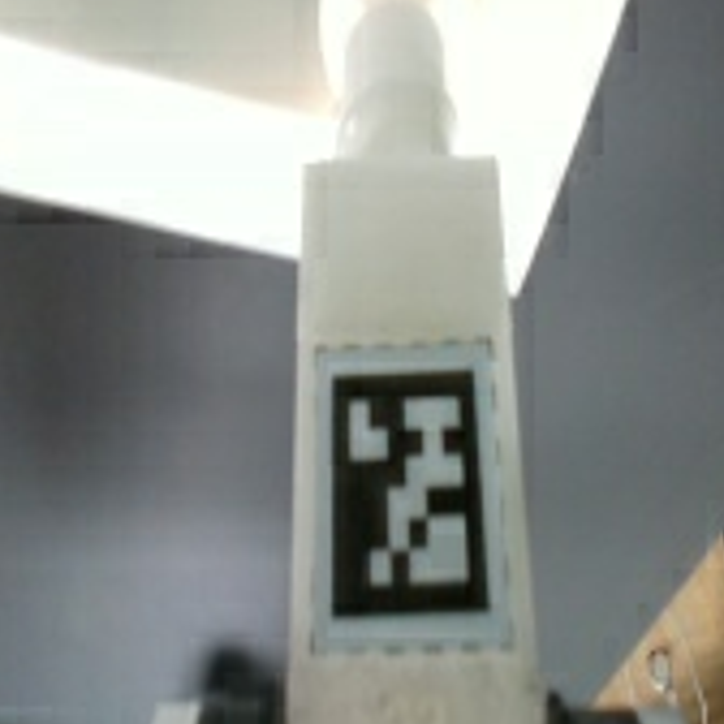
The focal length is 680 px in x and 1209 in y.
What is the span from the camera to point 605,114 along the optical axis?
0.650 ft

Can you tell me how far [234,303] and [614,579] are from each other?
205mm

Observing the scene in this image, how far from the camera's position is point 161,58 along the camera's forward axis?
0.510 ft

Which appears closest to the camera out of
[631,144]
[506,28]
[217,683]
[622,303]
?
[506,28]

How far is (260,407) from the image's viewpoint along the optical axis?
26.1cm

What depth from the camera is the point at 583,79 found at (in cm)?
15.5

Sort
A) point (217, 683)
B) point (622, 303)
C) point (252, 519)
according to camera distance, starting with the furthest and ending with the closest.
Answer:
point (217, 683)
point (252, 519)
point (622, 303)

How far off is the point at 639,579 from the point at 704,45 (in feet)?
0.60

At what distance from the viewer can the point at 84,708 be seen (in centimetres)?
39.6

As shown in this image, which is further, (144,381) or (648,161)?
(144,381)

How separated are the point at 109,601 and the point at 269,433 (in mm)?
118

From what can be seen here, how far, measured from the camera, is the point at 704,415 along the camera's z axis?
0.27m

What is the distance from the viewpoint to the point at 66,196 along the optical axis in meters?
0.17

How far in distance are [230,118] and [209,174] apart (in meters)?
0.01

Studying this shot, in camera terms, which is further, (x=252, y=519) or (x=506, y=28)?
(x=252, y=519)

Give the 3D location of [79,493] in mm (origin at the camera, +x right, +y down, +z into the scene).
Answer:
(-119, 31, 287)

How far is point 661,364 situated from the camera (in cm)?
25.3

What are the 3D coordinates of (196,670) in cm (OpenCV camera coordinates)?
(-9.1, 9.5, 37.3)

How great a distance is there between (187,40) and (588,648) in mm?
295

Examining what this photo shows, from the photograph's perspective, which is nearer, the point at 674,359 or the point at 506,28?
the point at 506,28

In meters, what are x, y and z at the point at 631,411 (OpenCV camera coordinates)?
(0.106, 0.011, 0.266)

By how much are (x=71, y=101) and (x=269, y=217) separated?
4.8cm

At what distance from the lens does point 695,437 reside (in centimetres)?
27.5
